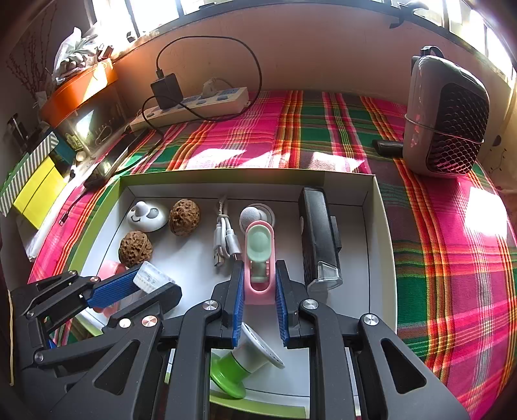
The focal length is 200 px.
> The pink clip at <257, 293>, length end to end? I need it in millimeters. Tell me briefly.
The length of the pink clip at <257, 293> is about 50 mm.
> How far should the jaws open to grab the pink clip at <257, 293>? I need it in millimeters. Tell me briefly.
A gripper closing on the pink clip at <257, 293> needs an opening of about 18 mm.
